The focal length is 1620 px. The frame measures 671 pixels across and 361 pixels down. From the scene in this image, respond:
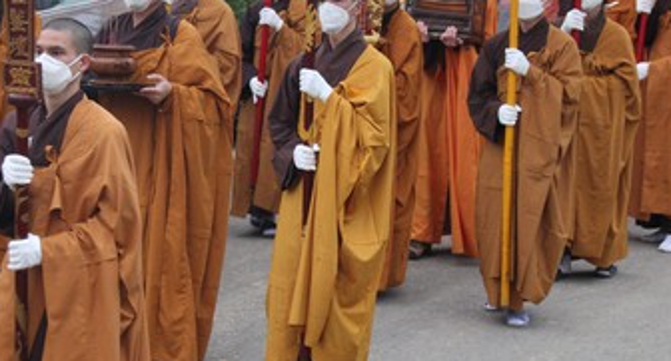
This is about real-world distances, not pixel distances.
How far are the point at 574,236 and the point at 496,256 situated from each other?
1374 millimetres

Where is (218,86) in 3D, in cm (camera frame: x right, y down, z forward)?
(-54, -44, 755)

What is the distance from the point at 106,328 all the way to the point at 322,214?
2072 mm

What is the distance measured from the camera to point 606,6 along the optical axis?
1075 cm

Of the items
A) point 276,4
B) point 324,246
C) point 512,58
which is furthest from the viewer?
point 276,4

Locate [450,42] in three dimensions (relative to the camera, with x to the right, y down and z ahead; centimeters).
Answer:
(71, -85, 1008)

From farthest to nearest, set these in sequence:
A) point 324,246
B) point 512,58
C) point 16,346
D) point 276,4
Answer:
point 276,4 > point 512,58 > point 324,246 > point 16,346

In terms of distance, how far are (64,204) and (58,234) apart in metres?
0.11

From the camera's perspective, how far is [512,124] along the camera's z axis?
8.63 metres

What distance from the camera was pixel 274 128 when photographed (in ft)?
23.6

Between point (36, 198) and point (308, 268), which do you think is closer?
point (36, 198)

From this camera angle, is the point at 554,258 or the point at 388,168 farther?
the point at 554,258

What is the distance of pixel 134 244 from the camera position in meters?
5.01

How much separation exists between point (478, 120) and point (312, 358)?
2322 millimetres

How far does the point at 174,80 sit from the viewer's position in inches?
294

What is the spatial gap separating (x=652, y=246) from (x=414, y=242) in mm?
1752

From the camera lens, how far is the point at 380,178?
7.00 metres

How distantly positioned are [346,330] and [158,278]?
1006 mm

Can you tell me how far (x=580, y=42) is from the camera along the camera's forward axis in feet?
32.9

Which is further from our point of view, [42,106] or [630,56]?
[630,56]

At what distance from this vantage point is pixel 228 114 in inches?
303

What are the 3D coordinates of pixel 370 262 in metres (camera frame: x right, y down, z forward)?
(0.15, 0.35, 6.86)

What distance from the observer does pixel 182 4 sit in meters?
8.65
